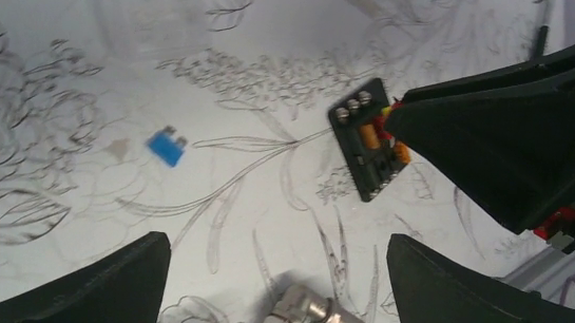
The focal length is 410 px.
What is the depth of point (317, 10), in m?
0.310
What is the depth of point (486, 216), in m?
0.483
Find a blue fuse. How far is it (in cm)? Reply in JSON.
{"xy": [163, 145], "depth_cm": 24.2}
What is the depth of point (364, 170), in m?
0.329
